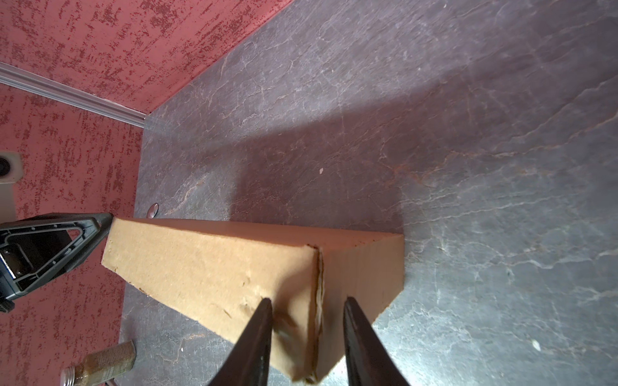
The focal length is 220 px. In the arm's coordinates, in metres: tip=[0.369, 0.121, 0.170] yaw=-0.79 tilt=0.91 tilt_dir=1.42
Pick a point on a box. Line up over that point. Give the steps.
Box: pixel (217, 264)
Spot straight below the gripper: (302, 311)
Offset right in the image: about -0.058 m
Offset up in the image: about 0.015 m
Image right, in the arm's axes = (cos(yaw), sin(yaw)) = (cos(-0.79), sin(-0.79)) = (0.704, -0.710)
Image up, in the arm's axes = (-sin(yaw), cos(yaw)) = (0.710, 0.704)
Move = offset right * image right + offset up * image up = -0.058 * (0.704, -0.710) + 0.015 * (0.710, 0.704) = (-0.030, 0.052) m
Target = tip + move = (0.369, 0.121) + (-0.030, 0.052) = (0.339, 0.173) m
Length of the move = sqrt((-0.030)^2 + 0.052^2) = 0.060 m
Lined up to begin with (within 0.02 m)? 0.060 >= 0.02, so no
